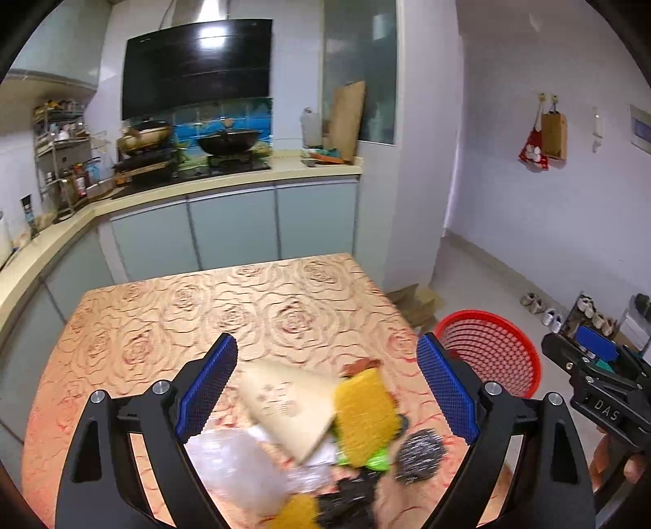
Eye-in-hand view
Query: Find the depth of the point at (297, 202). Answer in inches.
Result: 40.9 inches
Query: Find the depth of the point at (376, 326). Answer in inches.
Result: 14.4 inches
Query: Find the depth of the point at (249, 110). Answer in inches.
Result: 47.2 inches
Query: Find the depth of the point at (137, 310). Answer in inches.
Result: 14.4 inches
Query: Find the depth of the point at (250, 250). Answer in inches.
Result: 41.8 inches
